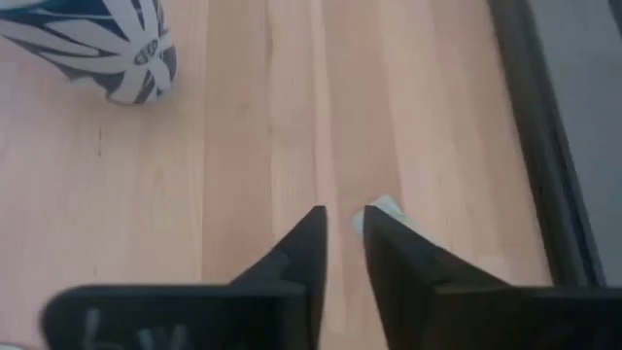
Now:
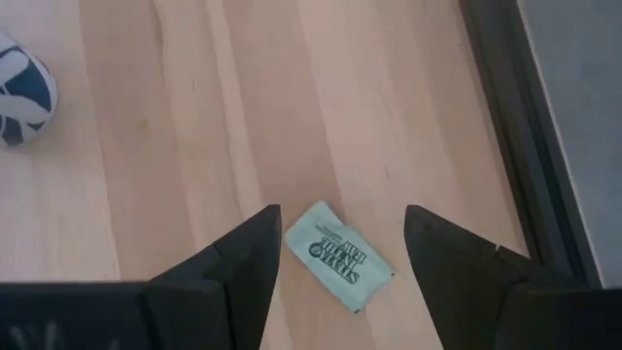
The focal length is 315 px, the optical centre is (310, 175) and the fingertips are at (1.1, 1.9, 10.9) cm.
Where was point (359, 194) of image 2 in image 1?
[415, 191]
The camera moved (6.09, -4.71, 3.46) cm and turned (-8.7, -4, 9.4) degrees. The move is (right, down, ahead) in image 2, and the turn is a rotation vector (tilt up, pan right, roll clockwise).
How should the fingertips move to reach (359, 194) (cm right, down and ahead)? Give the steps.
In image 1: (415, 191)
Lens distortion: small
Corrected for the turn = (415, 191) rotated by (8.7, 4, -9.4) degrees = (438, 123)
Parallax in x = 438 - 359 = 79 px
Pixels from centre = 438 - 310 = 128 px
Depth = (focal length * move right - pixels from centre * move ahead) / parallax = (315 * 6.09 - 128 * 3.46) / 79 = (1918.35 - 442.88) / 79 = 1475.47 / 79 = 18.7 cm
Right of the camera = (x - centre x) * depth / focal length = (359 - 310) * 18.7 / 315 = 2.9 cm
Down from the camera = (y - centre y) * depth / focal length = (194 - 175) * 18.7 / 315 = 1.1 cm
Offset = (right, down, depth) - fingertips = (2.9, 1.1, 18.7) - (1.1, 1.9, 10.9) = (1.8, -0.8, 7.8) cm
Between the fingers? no
